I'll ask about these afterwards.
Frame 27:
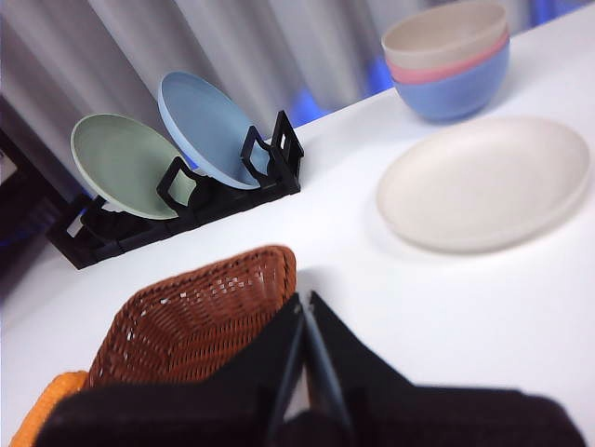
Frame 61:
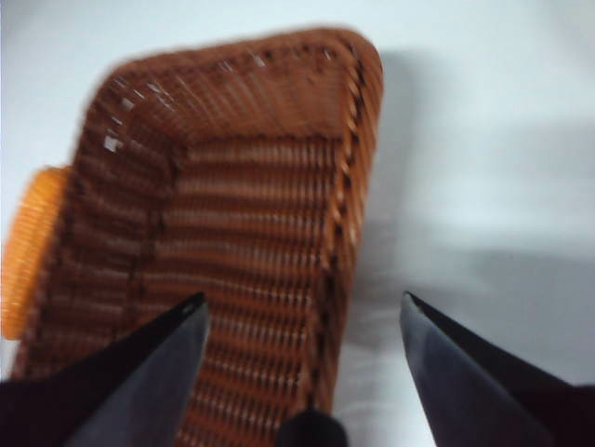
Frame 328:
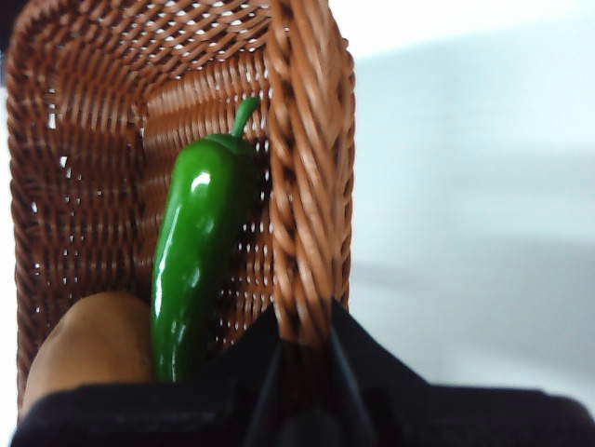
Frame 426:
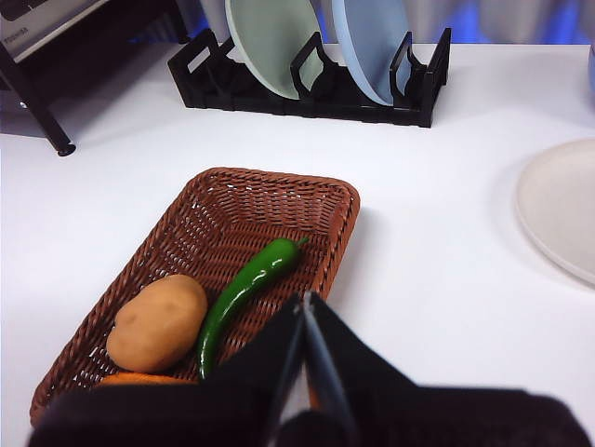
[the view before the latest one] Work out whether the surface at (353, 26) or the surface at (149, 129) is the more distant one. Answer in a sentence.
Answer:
The surface at (353, 26) is farther.
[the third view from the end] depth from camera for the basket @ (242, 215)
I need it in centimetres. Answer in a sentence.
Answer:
It's about 26.0 centimetres away.
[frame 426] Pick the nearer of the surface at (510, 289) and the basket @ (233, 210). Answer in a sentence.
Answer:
The surface at (510, 289) is closer to the camera.
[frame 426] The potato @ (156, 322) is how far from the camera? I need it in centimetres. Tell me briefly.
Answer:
34.0 centimetres.
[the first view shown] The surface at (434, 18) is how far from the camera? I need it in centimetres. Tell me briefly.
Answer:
57.9 centimetres from the camera.
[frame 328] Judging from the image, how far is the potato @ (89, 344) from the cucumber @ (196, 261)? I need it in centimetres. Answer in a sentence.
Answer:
I get 5.4 centimetres.
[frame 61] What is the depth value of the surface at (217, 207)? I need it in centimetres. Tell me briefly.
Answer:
27.0 centimetres.
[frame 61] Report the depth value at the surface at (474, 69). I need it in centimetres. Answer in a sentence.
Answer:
The camera is 22.9 centimetres from the surface at (474, 69).
